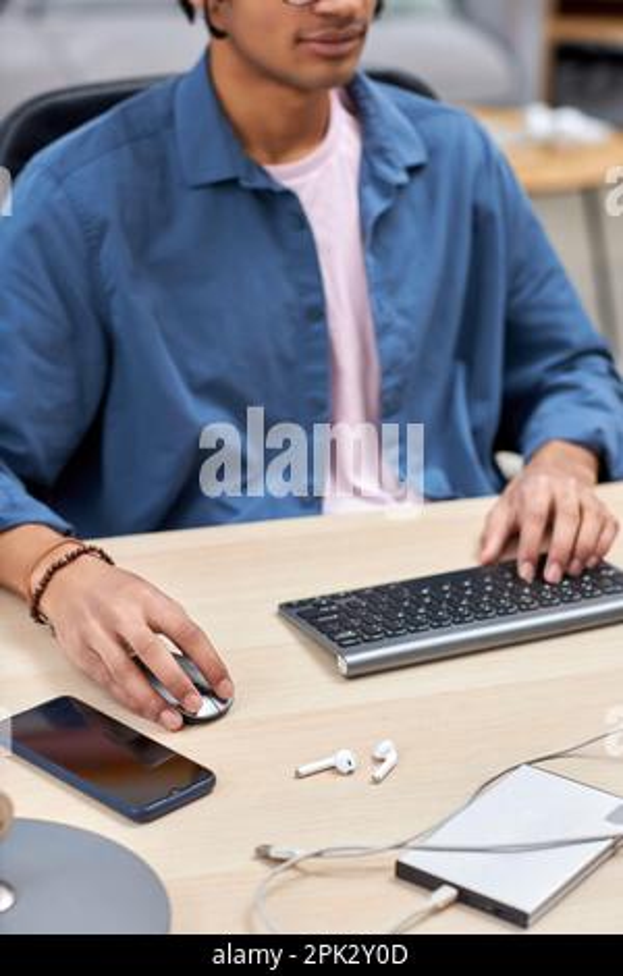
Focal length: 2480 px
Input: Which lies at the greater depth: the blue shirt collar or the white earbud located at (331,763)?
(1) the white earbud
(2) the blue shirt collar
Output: 2
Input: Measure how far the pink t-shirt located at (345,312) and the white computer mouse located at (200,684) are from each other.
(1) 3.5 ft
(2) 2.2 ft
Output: 2
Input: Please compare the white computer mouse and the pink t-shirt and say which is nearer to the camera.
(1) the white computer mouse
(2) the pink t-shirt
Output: 1
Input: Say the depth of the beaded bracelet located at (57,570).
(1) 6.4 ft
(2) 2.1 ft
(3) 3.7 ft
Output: 1
